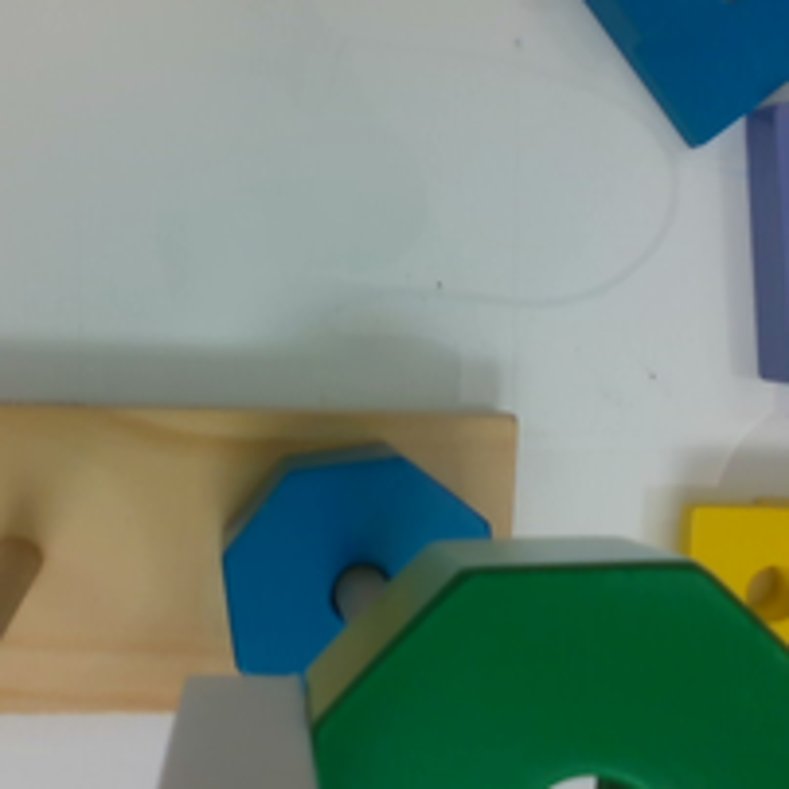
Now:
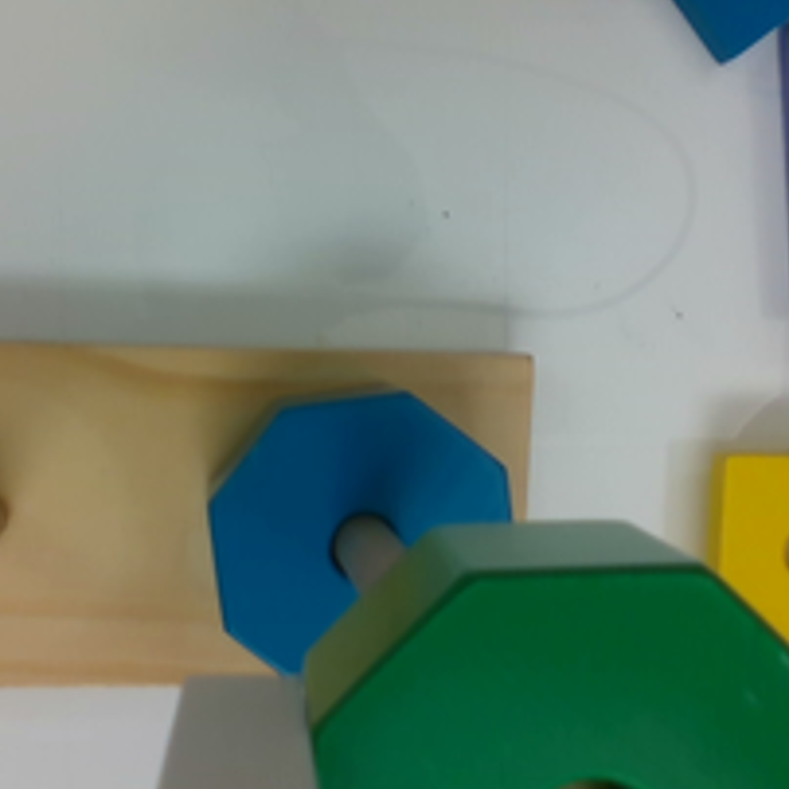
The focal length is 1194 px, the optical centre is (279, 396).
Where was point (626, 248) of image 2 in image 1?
[604, 315]
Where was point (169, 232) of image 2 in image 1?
[188, 301]
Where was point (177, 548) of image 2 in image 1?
[194, 590]
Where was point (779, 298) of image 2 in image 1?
[745, 360]
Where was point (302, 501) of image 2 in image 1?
[306, 554]
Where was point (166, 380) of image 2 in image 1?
[184, 439]
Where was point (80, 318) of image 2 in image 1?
[106, 379]
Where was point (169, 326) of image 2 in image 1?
[187, 386]
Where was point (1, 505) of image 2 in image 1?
[36, 552]
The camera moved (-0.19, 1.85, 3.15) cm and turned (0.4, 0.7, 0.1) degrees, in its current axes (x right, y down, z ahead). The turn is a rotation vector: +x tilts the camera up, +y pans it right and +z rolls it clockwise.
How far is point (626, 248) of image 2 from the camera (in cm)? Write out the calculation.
Same point in image 1: (604, 315)
Lens distortion: small
Corrected for the turn = (604, 315) rotated by (-0.4, -0.7, -0.1) degrees = (588, 323)
Parallax in y = 323 - 248 = 75 px
Pixels from centre = 323 - 396 = -73 px
Depth = (focal length * move down - pixels from centre * move ahead) / parallax = (1194 * 1.85 - (-73) * 3.15) / 75 = (2208.9 - (-229.95)) / 75 = 2438.85 / 75 = 32.5 cm
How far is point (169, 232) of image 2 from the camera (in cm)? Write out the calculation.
Same point in image 1: (188, 301)
Lens distortion: small
Corrected for the turn = (188, 301) rotated by (-0.4, -0.7, -0.1) degrees = (173, 309)
Parallax in y = 309 - 232 = 77 px
Pixels from centre = 309 - 396 = -87 px
Depth = (focal length * move down - pixels from centre * move ahead) / parallax = (1194 * 1.85 - (-87) * 3.15) / 77 = (2208.9 - (-274.05)) / 77 = 2482.95 / 77 = 32.2 cm
